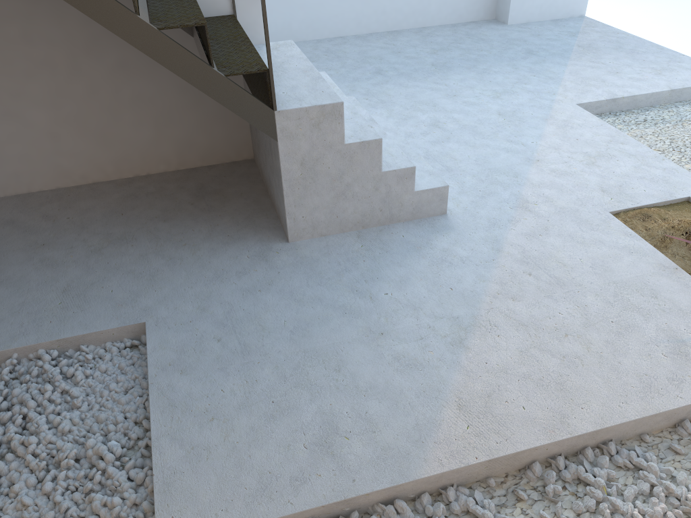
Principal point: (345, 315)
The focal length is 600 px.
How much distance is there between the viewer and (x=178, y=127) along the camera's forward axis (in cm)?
386

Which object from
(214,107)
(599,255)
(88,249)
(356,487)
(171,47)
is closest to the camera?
(356,487)

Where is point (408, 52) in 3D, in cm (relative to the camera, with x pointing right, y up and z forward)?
(62, 260, 589)

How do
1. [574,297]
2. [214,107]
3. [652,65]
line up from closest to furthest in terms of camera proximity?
[574,297]
[214,107]
[652,65]

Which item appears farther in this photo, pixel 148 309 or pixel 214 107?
pixel 214 107

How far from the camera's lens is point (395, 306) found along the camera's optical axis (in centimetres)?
281

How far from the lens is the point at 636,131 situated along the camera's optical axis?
4526 mm

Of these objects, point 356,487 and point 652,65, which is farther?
point 652,65

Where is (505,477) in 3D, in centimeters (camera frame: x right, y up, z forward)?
(59, -60, 219)

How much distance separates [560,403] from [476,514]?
0.58 metres

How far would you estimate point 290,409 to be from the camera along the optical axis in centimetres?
233

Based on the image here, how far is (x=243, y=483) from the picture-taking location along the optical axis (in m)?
2.08

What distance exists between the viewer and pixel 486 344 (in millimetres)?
2582

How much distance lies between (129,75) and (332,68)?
8.16ft

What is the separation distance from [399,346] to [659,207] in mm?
1986

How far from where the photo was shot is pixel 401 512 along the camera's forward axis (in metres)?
2.06

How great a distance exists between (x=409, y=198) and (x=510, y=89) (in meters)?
2.34

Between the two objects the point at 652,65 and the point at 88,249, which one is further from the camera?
the point at 652,65

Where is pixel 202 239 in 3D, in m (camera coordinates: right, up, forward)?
(-0.80, 0.43, 3.33)

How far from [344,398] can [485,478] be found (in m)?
0.61

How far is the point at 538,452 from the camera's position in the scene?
2187mm

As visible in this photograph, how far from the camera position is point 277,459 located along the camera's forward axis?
215 cm

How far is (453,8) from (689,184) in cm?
404
